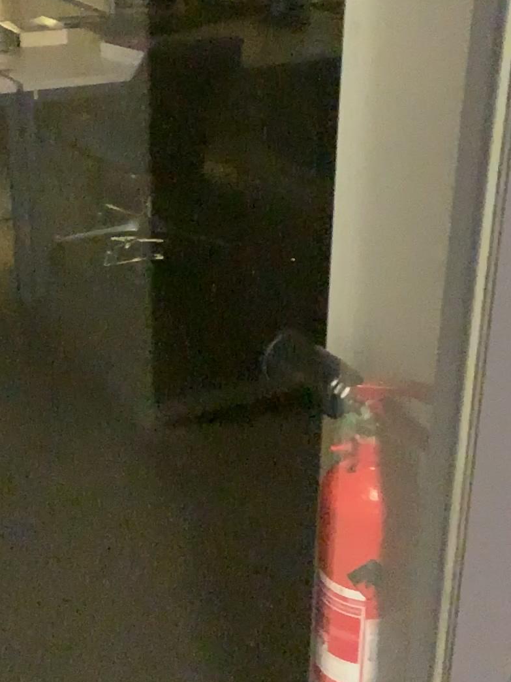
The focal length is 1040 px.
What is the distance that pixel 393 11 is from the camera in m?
1.02

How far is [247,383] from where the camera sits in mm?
3051

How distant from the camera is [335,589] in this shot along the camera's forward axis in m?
1.17

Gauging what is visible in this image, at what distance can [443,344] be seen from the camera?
87cm

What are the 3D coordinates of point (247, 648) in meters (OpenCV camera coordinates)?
(-0.02, 0.59, 2.10)

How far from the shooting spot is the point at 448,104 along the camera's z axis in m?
1.00

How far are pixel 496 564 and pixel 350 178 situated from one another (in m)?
0.44

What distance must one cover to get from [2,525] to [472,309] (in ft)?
5.94

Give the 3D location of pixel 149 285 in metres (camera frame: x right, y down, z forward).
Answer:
(-0.36, -0.19, 3.58)

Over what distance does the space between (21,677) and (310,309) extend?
179 cm

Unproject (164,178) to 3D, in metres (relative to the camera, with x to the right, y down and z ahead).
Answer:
(-0.31, -0.56, 3.55)

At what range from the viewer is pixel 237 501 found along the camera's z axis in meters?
2.54

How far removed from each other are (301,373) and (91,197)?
1264mm

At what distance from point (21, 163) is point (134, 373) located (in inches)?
30.9

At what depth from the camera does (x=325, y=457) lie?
1.13 m

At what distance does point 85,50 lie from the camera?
3893 millimetres

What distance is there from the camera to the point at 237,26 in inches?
168
